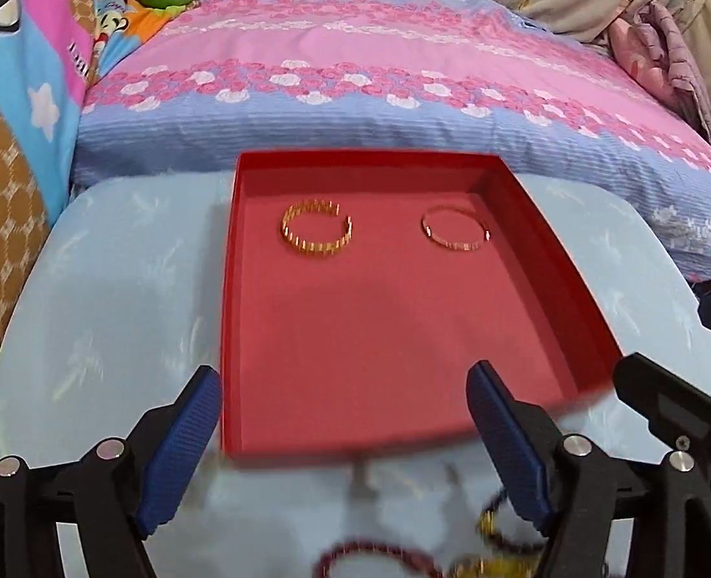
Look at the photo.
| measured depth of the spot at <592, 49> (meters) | 0.91 |
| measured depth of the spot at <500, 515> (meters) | 0.20 |
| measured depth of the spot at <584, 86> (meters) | 0.63 |
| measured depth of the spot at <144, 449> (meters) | 0.07 |
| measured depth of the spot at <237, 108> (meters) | 0.37 |
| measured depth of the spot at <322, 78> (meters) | 0.44 |
